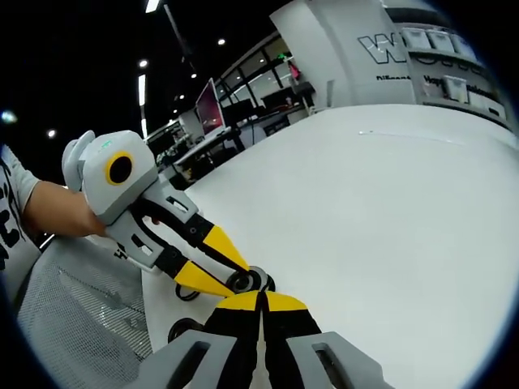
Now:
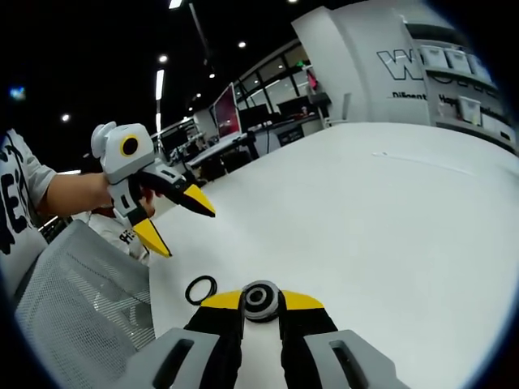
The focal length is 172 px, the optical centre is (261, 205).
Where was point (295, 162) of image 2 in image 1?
[281, 149]
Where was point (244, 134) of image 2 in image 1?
[228, 127]
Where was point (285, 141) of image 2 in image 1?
[272, 132]
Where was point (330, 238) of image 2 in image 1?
[320, 217]
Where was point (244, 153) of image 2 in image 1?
[232, 149]
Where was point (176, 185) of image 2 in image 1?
moved
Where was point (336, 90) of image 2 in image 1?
[319, 78]
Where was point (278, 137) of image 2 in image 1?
[264, 129]
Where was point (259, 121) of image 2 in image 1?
[245, 117]
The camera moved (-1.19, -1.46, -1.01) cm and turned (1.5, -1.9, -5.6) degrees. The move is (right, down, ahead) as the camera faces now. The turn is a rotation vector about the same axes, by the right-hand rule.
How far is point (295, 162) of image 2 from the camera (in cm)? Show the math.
Same point in image 1: (281, 149)
Lens distortion: small
Corrected for the turn = (281, 149) rotated by (-1.5, 1.9, 5.6) degrees = (292, 156)
Shift in y = 156 - 162 = -6 px, too small to triangulate
Depth ≈ 48.1 cm
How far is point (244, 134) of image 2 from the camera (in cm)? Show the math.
Same point in image 1: (228, 127)
Lens distortion: too large to triangulate
Depth ≈ 59.1 cm
